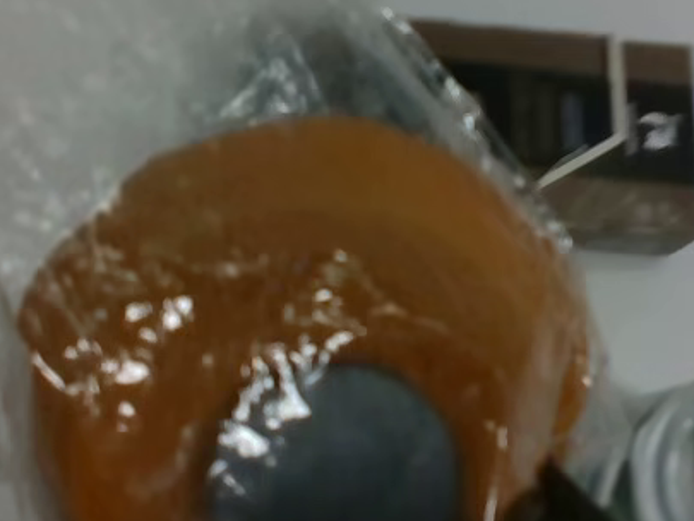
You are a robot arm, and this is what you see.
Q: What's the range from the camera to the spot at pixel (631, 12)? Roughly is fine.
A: Around 386 millimeters.
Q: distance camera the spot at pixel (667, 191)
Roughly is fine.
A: Around 334 millimeters.
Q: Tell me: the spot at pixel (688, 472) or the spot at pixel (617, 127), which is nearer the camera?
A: The spot at pixel (688, 472).
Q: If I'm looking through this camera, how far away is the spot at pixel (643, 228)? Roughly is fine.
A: Around 338 millimeters.
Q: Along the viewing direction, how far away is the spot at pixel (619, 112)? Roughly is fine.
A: Around 339 millimeters.
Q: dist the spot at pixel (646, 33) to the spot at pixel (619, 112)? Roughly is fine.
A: Around 62 millimeters.
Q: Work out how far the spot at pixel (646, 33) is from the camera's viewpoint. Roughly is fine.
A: Around 384 millimeters.
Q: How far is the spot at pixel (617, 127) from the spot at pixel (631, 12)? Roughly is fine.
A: Around 72 millimeters.
